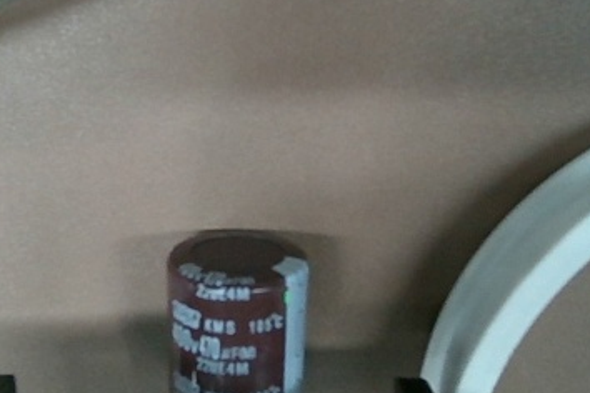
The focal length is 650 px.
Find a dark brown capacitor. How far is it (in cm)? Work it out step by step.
Position in the image: (235, 355)
Edges: (172, 356), (304, 356)
Size in pixels = 304 - 172 = 132 px
Physical size: about 2.7 cm
Depth = focal length * physical size / size in pixels = 650 * 2.7 / 132 = 13.3 cm
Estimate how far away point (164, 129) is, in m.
0.146
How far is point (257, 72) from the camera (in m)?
0.141
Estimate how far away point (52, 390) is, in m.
0.166
